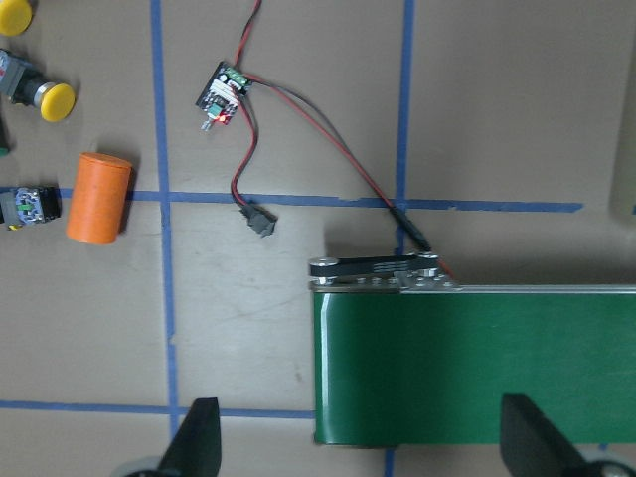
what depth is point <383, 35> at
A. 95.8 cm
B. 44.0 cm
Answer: B.
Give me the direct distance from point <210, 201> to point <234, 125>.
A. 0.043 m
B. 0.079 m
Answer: B.
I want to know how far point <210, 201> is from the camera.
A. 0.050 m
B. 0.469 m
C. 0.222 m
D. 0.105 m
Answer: B.
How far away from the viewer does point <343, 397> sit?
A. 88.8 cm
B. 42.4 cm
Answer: B.
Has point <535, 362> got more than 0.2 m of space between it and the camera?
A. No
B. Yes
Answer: B.
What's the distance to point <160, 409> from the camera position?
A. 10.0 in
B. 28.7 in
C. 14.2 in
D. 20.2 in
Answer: D.
